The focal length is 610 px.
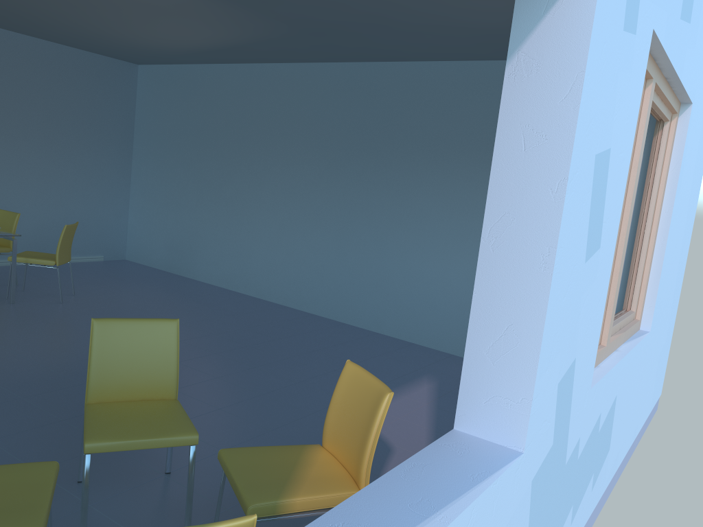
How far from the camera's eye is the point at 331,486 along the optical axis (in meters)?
1.97

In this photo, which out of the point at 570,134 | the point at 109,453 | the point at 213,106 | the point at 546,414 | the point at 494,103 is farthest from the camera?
the point at 213,106

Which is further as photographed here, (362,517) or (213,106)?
(213,106)

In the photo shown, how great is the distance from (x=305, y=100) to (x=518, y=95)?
4.90 m

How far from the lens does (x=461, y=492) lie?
4.38 feet

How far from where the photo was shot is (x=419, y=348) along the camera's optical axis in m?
5.25

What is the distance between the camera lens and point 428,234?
17.5 feet

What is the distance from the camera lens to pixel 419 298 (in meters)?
5.37

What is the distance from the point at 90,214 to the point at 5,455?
531 cm

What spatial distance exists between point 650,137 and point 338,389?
7.77ft

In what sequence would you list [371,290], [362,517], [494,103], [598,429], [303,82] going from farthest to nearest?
[303,82]
[371,290]
[494,103]
[598,429]
[362,517]

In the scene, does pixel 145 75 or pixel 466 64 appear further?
pixel 145 75

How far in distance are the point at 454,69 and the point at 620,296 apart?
8.84 ft

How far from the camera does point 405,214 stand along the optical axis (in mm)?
5469

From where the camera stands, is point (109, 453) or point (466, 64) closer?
point (109, 453)

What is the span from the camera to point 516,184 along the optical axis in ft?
5.11

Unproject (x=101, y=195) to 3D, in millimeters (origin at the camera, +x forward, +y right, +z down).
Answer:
(7579, -3107, -842)

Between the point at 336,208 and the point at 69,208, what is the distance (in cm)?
350

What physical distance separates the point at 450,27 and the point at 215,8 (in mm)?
1728

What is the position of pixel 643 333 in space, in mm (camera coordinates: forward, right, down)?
(3377, 1621, 387)

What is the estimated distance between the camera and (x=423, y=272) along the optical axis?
5337 mm

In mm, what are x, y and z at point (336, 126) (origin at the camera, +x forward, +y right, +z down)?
(5962, -151, -1341)

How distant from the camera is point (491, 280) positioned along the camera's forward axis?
5.27ft
